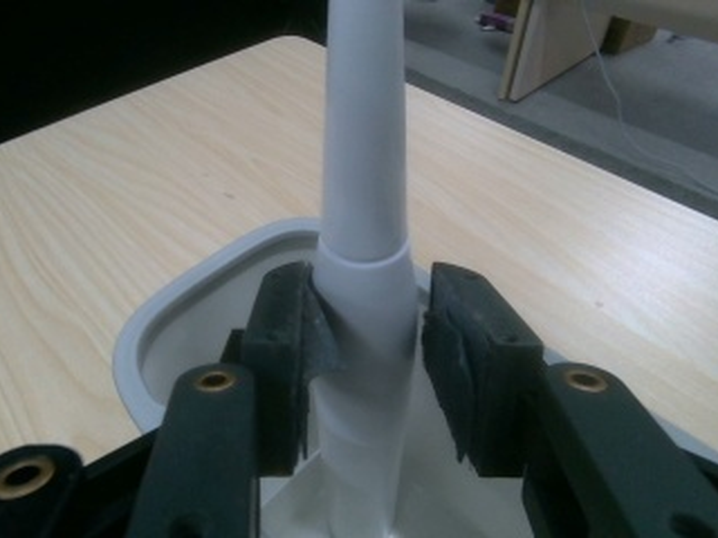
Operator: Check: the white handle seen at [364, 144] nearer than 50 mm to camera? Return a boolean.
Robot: false
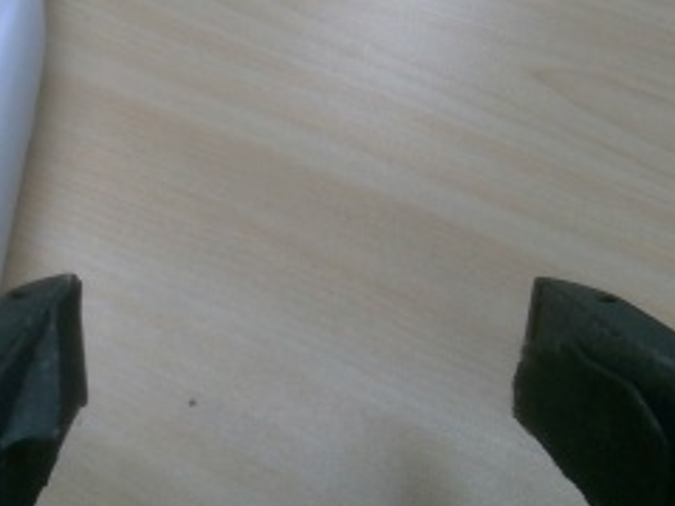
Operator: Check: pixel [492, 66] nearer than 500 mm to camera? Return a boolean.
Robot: true
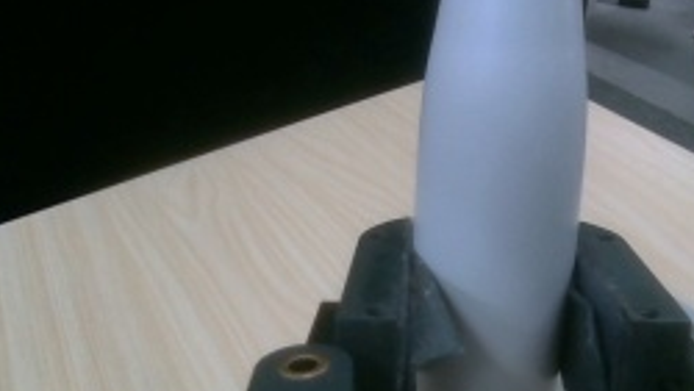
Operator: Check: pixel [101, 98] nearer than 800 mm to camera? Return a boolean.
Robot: true
